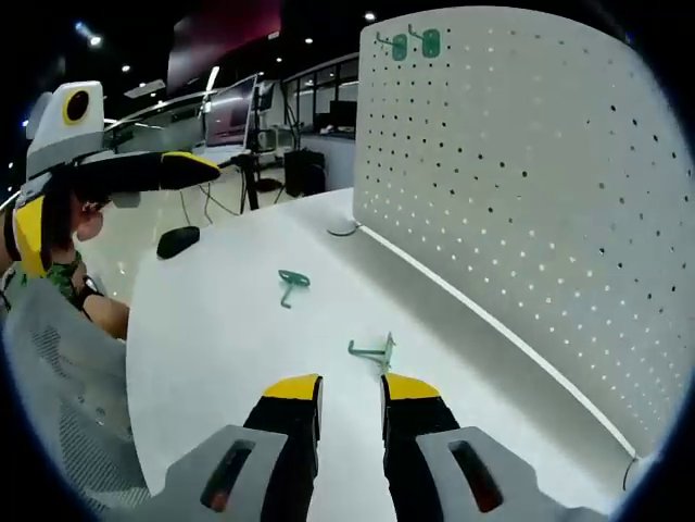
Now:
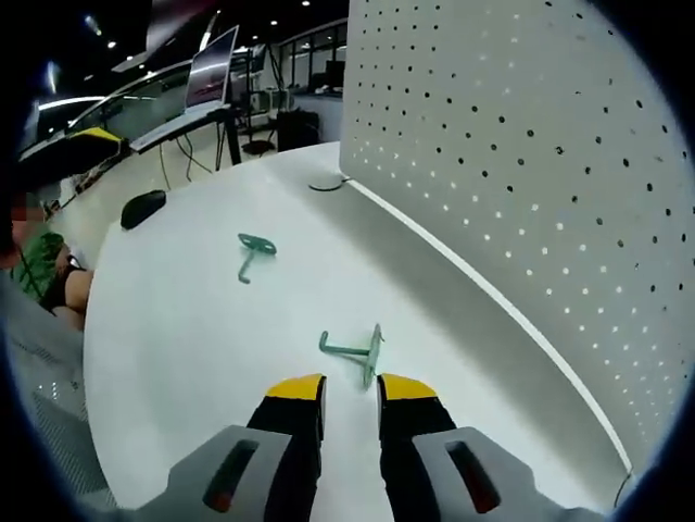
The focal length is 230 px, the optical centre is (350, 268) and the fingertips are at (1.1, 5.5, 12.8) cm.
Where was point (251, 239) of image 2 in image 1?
[289, 275]
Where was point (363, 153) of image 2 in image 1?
[374, 200]
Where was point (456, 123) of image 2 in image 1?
[461, 170]
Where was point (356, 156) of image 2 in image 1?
[368, 202]
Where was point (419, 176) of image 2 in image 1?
[423, 223]
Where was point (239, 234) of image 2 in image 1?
[279, 270]
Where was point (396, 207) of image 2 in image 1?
[404, 248]
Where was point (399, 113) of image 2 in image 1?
[407, 161]
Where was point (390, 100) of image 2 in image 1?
[399, 149]
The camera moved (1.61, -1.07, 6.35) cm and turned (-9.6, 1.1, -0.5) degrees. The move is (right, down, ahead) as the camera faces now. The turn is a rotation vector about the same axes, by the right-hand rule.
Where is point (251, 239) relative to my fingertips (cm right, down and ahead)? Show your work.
Same point in image 1: (289, 275)
Lens distortion: too large to triangulate
Estimated depth ≈ 20.7 cm
Right of the camera ≈ -9.6 cm
Down from the camera ≈ -2.8 cm
From the fingertips = (right, down, depth) − fingertips = (-9.6, -2.8, 20.7) − (1.1, 5.5, 12.8) = (-10.7, -8.3, 7.9) cm
Between the fingers? no
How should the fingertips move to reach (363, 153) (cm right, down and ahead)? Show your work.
Same point in image 1: (374, 200)
Lens distortion: small
With the camera's turn undone = (374, 200) rotated by (9.6, -1.1, 0.5) degrees = (372, 156)
Parallax in x = 372 − 363 = 9 px, too small to triangulate
Estimated depth ≈ 27.4 cm
Right of the camera ≈ 1.7 cm
Down from the camera ≈ -15.0 cm
From the fingertips = (right, down, depth) − fingertips = (1.7, -15.0, 27.4) − (1.1, 5.5, 12.8) = (0.6, -20.5, 14.6) cm
Between the fingers? no
